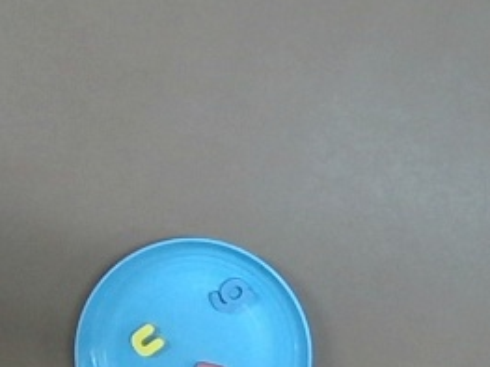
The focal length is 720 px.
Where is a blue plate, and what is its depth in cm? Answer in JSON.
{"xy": [194, 347], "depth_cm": 61.8}
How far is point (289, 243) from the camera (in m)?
0.610
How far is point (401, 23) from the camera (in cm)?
58.6
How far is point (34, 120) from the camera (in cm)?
61.0
